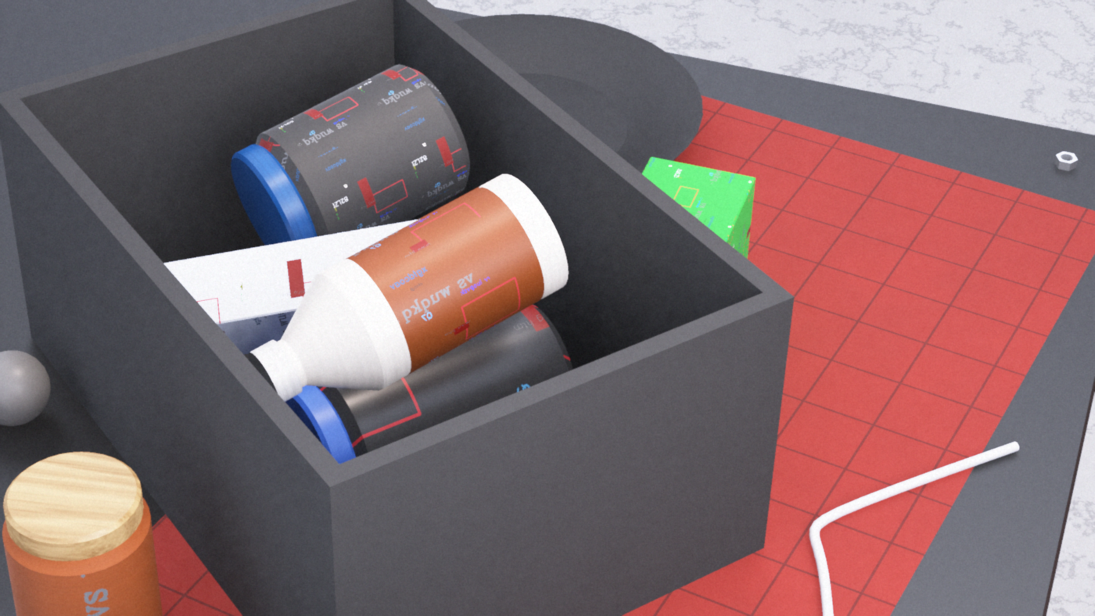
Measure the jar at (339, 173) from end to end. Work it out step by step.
True span ≈ 13.0 cm
Edges: (250, 219), (453, 116)
Span in the image = √((453 - 250)² + (219 - 116)²) = 228 px
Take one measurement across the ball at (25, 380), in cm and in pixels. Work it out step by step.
True span ≈ 4.0 cm
Edges: (25, 352), (25, 423)
Span in the image = 423 - 352 = 71 px
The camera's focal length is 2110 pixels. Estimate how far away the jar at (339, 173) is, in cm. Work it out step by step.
Distance = focal length × true span / span in the image = 2110 × 13.0 / 228 = 120.3 cm
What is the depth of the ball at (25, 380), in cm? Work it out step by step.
Distance = focal length × true span / span in the image = 2110 × 4.0 / 71 = 118.9 cm
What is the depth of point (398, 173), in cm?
117.1
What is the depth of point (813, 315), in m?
1.305
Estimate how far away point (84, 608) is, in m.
1.004
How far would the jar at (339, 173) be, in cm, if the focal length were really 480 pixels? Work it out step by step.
Distance = focal length × true span / span in the image = 480 × 13.0 / 228 = 27.4 cm
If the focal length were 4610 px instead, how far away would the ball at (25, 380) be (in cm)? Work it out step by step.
Distance = focal length × true span / span in the image = 4610 × 4.0 / 71 = 259.7 cm
